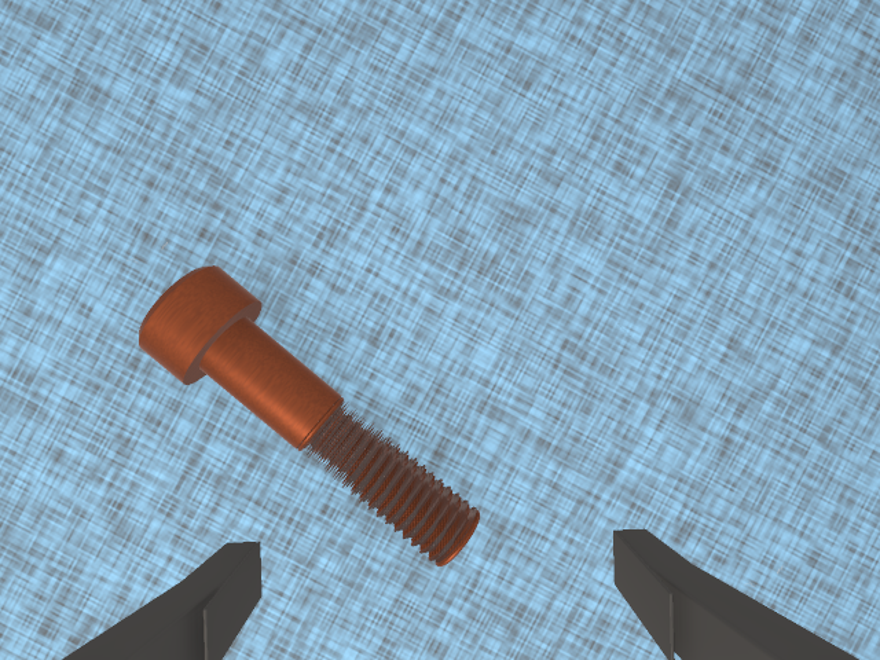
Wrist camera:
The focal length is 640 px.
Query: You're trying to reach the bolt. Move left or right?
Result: left
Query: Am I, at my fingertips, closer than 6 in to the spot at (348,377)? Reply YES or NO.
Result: YES
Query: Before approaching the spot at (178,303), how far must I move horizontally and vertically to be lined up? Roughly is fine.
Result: 3 in left; 3 in up
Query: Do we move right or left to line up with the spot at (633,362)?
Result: right
